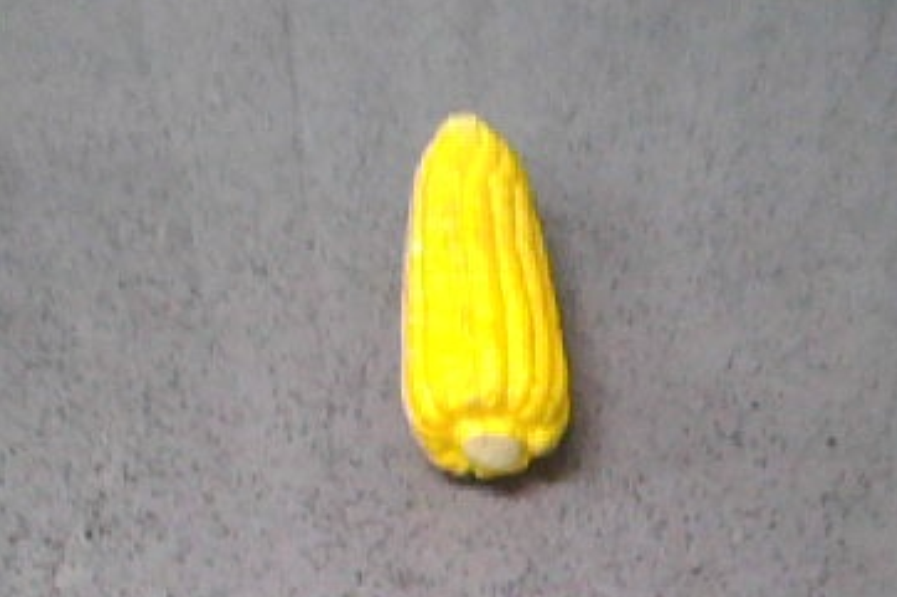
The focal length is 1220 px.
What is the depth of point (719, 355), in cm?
42.6
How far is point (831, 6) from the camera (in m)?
0.608
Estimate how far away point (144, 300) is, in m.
0.448
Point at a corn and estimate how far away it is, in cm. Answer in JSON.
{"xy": [486, 397], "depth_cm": 35.5}
